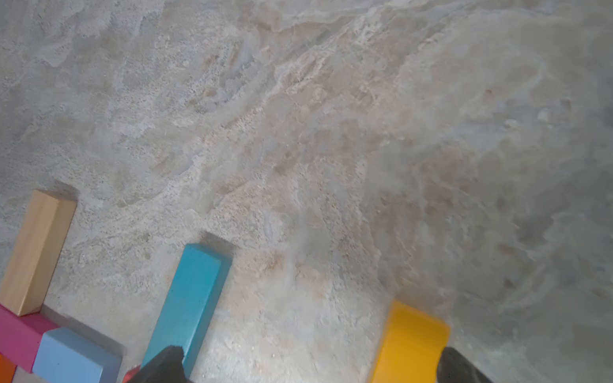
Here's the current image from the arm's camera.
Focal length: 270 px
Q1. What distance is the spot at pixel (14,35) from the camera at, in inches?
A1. About 10.7 in.

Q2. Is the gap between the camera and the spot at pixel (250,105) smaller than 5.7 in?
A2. No.

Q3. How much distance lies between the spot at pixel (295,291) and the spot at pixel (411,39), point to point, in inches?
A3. About 6.7 in.

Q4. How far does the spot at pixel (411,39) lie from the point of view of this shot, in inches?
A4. About 7.0 in.

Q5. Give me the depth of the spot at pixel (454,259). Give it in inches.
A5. About 6.0 in.

